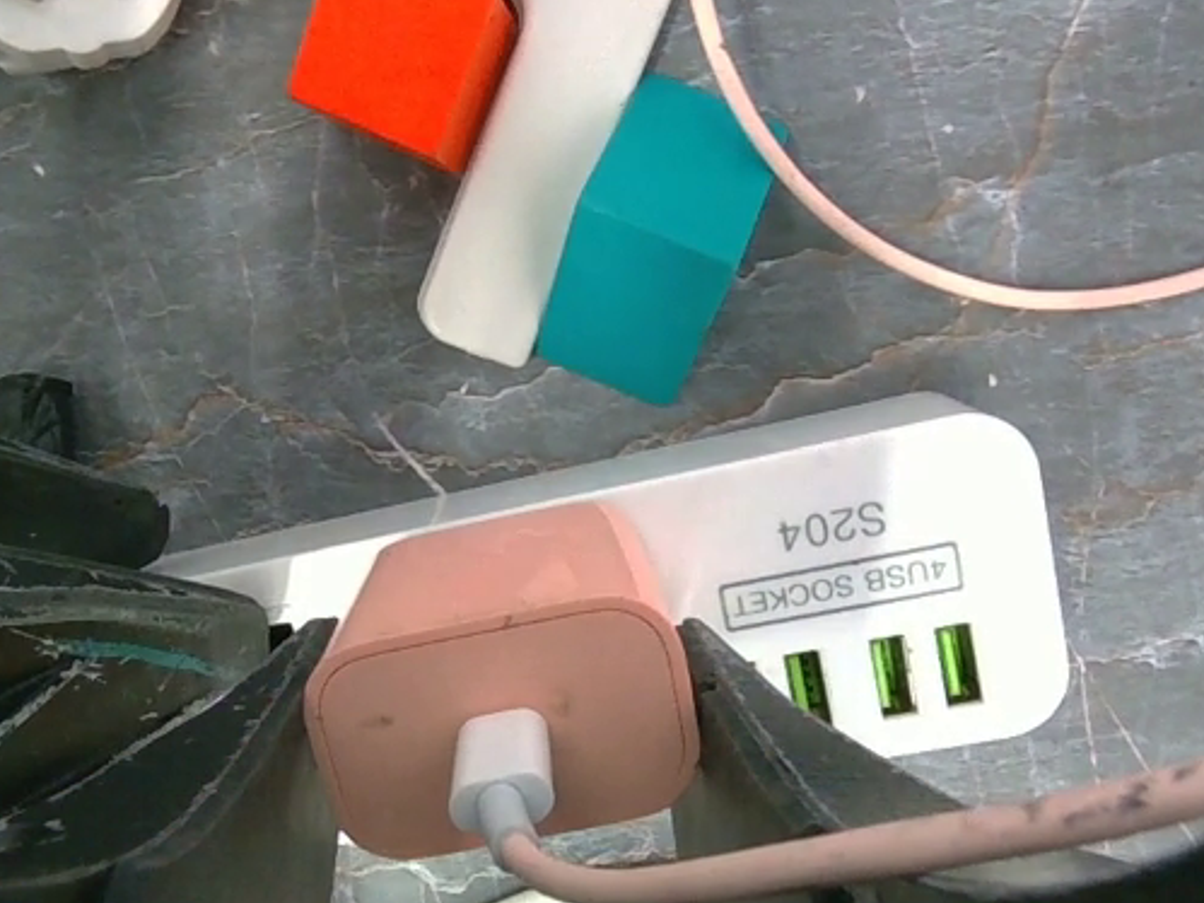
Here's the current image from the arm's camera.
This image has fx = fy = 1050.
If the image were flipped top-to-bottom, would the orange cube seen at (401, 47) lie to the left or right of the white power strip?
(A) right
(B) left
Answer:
(B)
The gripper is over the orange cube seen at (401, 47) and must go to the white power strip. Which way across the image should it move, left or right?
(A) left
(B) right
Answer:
(B)
